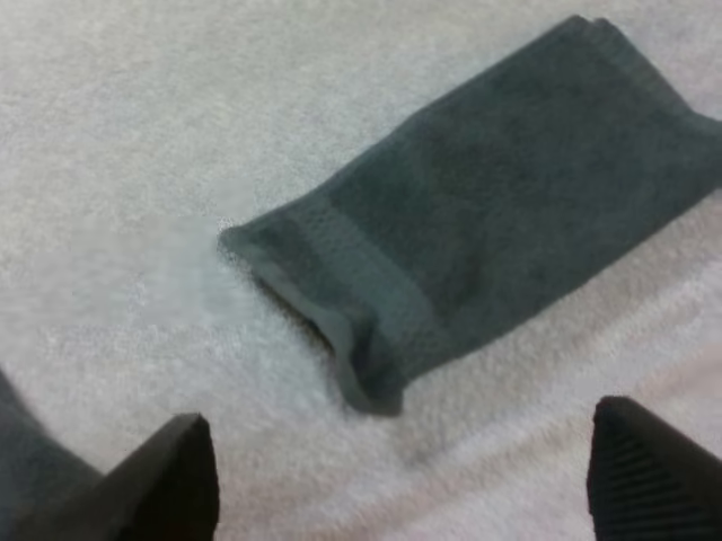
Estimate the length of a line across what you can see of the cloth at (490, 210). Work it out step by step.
True size ≈ 14.1 cm
Endpoints: (421, 110), (553, 301)
Apparent size = √((553 − 421)² + (301 − 110)²) = 232 px
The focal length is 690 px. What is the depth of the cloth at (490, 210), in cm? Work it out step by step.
Distance = focal length × true size / apparent size = 690 × 14.1 / 232 = 41.9 cm
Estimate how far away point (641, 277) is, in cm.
39.0
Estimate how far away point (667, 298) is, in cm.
38.7
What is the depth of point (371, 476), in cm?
34.5
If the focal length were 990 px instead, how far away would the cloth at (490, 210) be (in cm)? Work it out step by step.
Distance = focal length × true size / apparent size = 990 × 14.1 / 232 = 60.2 cm
